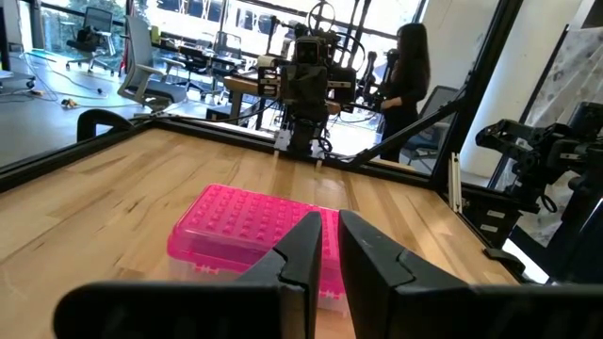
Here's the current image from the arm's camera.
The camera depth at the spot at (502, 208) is 816 mm.
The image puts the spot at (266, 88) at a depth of 591 mm.
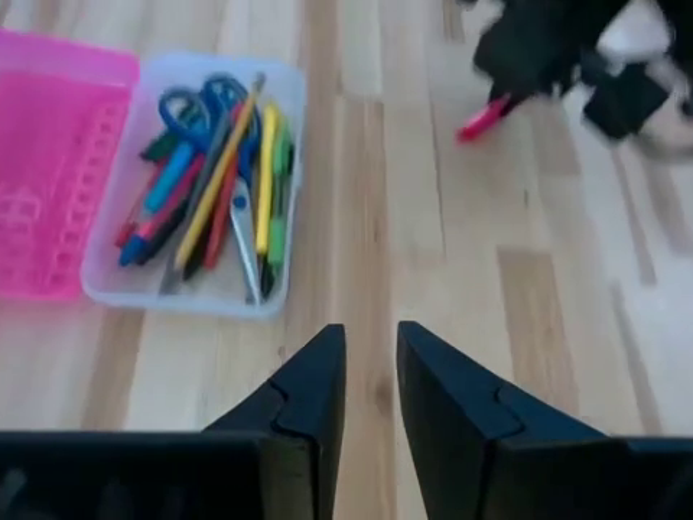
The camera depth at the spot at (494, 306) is 358 mm.
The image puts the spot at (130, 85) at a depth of 396 mm.
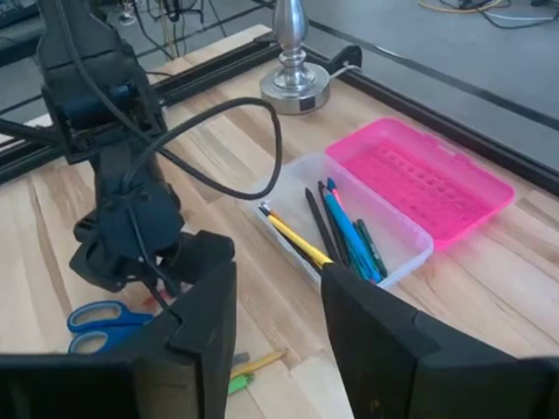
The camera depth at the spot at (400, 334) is 67 mm.
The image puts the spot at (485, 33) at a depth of 2660 mm.
